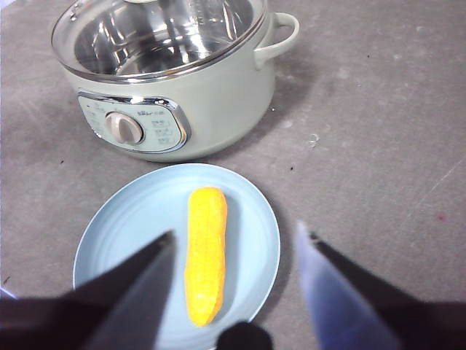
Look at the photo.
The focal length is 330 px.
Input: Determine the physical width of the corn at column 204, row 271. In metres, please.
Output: About 0.035 metres.
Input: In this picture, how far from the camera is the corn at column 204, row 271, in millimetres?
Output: About 294 millimetres.
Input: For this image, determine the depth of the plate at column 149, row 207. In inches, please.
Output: About 14.5 inches.
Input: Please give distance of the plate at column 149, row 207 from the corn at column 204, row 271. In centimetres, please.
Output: About 11.4 centimetres.
